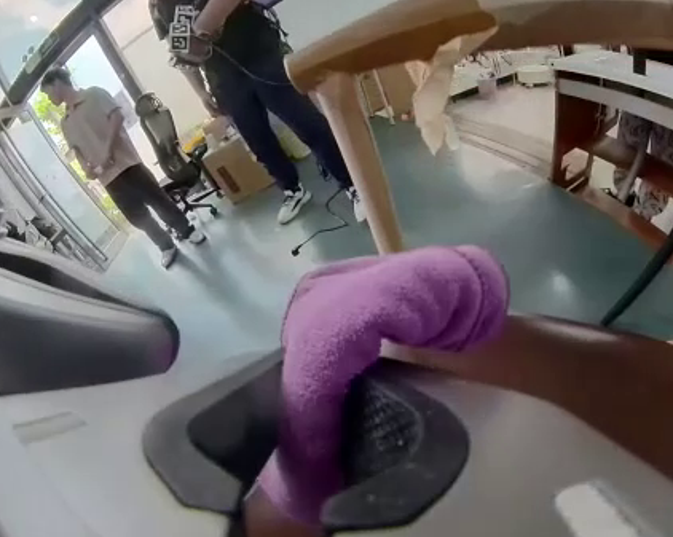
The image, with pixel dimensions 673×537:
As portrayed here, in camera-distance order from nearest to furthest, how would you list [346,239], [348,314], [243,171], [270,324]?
[348,314] → [270,324] → [346,239] → [243,171]

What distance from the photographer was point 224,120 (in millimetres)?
1666

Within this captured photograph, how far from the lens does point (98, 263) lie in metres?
2.227

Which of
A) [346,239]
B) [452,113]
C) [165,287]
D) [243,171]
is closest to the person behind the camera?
[346,239]

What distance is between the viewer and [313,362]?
0.082 m

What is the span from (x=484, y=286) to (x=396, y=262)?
0.041m

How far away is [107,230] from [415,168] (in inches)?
148.91

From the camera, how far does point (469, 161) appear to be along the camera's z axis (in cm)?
111.9

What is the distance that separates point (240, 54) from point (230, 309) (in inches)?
42.68

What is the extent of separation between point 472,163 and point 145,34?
3.175 m

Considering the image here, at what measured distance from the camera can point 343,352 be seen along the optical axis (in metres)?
0.080

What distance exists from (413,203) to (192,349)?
1.163 meters

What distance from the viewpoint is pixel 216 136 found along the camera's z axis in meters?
1.613

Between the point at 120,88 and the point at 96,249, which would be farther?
the point at 96,249

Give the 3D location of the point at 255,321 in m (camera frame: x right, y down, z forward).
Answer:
(-0.311, 0.212, 0.915)

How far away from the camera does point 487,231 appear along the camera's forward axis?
0.799 metres

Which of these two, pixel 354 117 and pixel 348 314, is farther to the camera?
pixel 354 117

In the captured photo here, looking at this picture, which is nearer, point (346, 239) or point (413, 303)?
point (413, 303)

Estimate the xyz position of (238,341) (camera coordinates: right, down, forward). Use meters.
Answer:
(-0.368, 0.288, 0.871)

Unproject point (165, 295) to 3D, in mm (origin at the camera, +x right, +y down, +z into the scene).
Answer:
(-1051, 195, 1292)

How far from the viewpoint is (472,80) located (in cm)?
212.8

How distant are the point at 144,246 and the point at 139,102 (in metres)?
1.509

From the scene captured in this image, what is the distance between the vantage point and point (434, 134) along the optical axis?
155 millimetres
